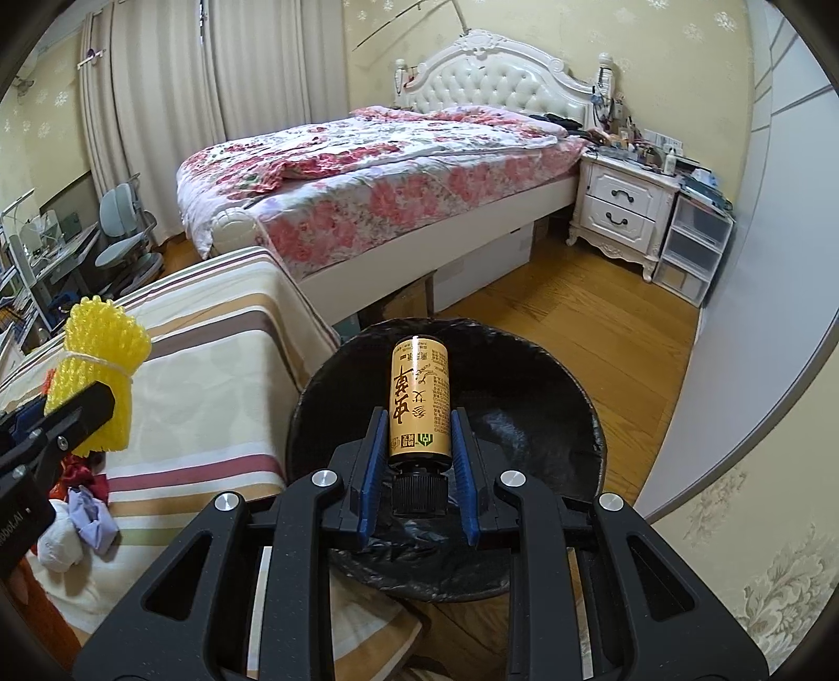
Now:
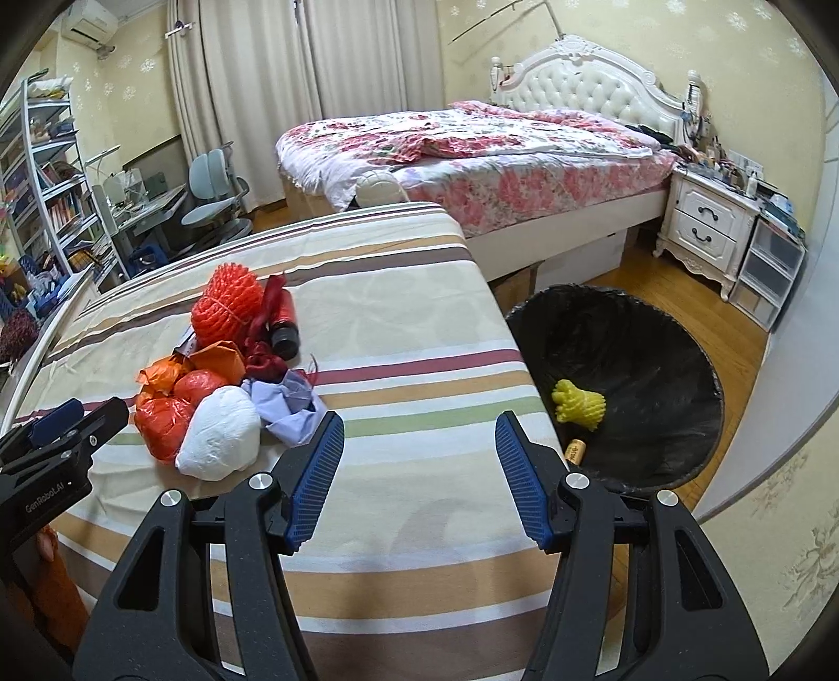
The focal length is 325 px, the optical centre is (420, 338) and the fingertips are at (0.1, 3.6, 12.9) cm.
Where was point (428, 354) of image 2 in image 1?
[184, 462]
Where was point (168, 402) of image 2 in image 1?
out of view
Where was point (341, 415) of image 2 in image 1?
[119, 524]
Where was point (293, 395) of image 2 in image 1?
[87, 507]
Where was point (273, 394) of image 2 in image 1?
[78, 504]
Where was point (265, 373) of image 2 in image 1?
[74, 483]
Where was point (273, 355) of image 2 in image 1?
[81, 465]
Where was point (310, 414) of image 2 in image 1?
[98, 524]
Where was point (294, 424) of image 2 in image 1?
[91, 532]
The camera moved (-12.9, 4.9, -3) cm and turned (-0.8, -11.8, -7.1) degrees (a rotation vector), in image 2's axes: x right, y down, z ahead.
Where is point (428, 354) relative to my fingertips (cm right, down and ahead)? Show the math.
Same point in image 1: (184, 462)
Lens distortion: too large to triangulate
Estimated depth ≈ 21.4 cm
Right of the camera = (x - centre x) · depth / focal length = (428 - 420) · 21.4 / 325 = 0.5 cm
Down from the camera = (y - centre y) · depth / focal length = (354 - 338) · 21.4 / 325 = 1.1 cm
Offset = (right, down, depth) - fingertips = (0.5, 1.1, 21.4) - (0.1, 3.6, 12.9) = (0.4, -2.5, 8.5) cm
Between the fingers? no
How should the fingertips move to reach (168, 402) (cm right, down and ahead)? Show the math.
Same point in image 1: out of view, so can't triangulate
Estimated depth ≈ 15.2 cm
Right of the camera ≈ -15.6 cm
Down from the camera ≈ 3.9 cm
Offset = (right, down, depth) - fingertips = (-15.6, 3.9, 15.2) - (0.1, 3.6, 12.9) = (-15.7, 0.3, 2.3) cm
Between the fingers? no
